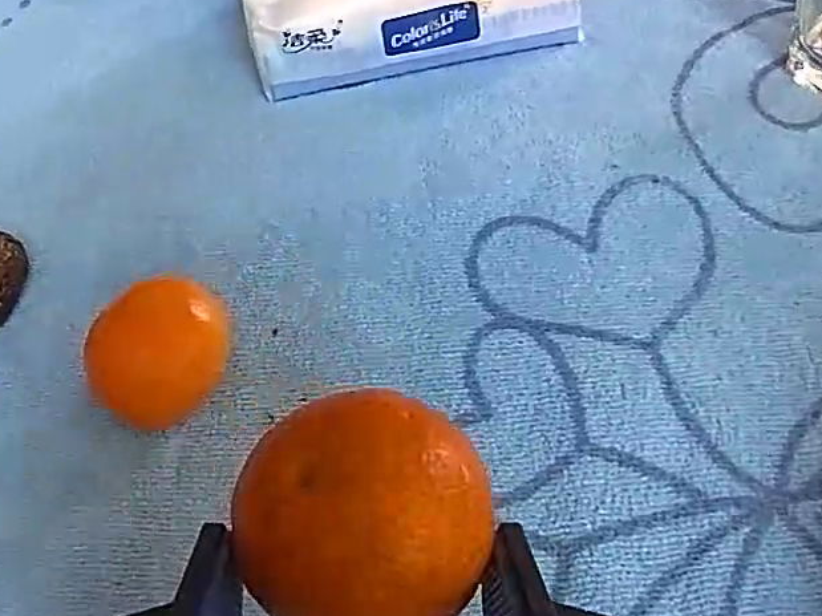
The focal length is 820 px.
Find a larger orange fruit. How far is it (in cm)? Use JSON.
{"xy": [360, 502], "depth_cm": 10.4}
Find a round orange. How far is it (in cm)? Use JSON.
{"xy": [161, 340], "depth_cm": 20.7}
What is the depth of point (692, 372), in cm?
20.0
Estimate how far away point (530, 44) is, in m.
0.30
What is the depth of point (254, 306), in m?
0.24
